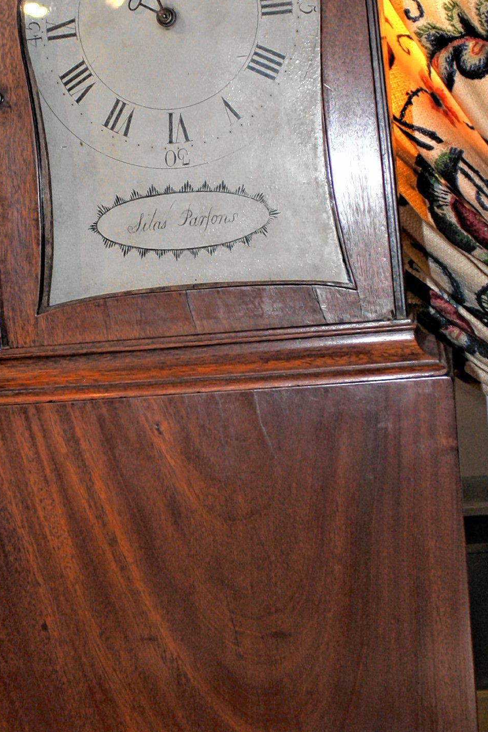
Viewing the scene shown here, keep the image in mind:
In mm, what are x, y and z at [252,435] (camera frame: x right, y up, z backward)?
(6, -49, -860)

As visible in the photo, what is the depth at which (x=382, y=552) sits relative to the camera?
2.83ft

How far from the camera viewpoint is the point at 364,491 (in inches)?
33.8

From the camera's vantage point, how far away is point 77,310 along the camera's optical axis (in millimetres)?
898

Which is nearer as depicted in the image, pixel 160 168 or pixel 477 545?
pixel 160 168

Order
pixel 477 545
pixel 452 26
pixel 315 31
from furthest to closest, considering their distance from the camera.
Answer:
1. pixel 477 545
2. pixel 452 26
3. pixel 315 31

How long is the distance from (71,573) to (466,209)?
1.59ft

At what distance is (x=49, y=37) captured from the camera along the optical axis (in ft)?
2.92

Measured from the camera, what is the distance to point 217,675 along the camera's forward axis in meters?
0.89

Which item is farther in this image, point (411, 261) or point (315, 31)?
point (411, 261)

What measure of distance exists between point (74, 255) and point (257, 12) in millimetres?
225

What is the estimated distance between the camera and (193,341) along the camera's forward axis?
2.88 feet

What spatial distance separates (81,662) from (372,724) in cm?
22

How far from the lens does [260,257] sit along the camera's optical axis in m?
0.87

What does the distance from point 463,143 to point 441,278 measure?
13 cm

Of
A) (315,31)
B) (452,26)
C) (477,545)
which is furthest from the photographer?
(477,545)

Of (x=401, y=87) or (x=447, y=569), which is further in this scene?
(x=401, y=87)

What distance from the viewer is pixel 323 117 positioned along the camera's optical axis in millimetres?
855

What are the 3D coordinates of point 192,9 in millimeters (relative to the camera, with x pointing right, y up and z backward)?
(-38, 263, -869)

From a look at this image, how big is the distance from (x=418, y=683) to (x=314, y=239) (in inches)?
12.7

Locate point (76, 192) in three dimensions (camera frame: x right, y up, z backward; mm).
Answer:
(-126, 131, -896)

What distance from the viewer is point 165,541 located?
2.89 feet

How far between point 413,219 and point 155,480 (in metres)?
0.40
